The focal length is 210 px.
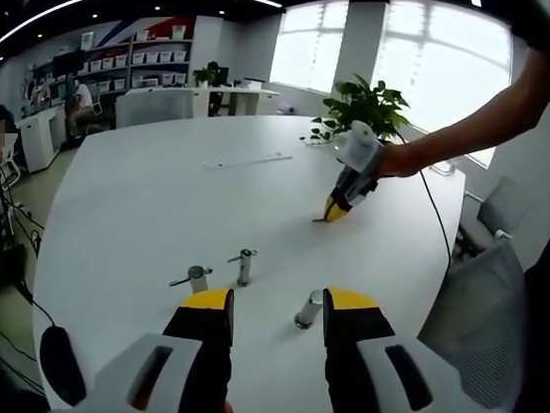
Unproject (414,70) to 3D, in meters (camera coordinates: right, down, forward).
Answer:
(1.654, -1.590, 1.679)

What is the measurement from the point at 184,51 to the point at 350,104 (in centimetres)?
486.5

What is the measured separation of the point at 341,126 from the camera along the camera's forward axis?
0.833 metres

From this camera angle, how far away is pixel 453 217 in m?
0.553

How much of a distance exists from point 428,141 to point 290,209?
0.301 meters

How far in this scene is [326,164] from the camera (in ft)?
2.273

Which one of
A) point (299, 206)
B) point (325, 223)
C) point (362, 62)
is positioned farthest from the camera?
point (362, 62)

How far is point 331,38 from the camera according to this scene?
244.6cm

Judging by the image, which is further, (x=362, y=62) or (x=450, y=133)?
(x=362, y=62)

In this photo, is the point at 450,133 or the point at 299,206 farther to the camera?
the point at 299,206

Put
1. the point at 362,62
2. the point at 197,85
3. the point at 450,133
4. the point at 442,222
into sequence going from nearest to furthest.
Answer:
the point at 450,133
the point at 442,222
the point at 362,62
the point at 197,85

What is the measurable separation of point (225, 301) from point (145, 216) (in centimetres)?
33.4

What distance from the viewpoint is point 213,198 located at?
42.8 centimetres

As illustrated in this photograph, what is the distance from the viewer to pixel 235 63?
447.8 cm

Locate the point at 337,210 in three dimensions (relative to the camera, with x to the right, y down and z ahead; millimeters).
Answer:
(121, 8, 395)

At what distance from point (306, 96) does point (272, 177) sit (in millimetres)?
3163

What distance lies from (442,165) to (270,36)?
168.34 inches

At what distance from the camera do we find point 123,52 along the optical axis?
108.73 inches

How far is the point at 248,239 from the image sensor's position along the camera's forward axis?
350 millimetres

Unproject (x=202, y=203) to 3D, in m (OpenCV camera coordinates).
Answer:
(-0.146, -0.005, 0.407)

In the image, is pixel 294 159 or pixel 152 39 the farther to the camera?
pixel 152 39

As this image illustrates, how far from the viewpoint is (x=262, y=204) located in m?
0.441

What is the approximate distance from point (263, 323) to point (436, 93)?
266.4cm
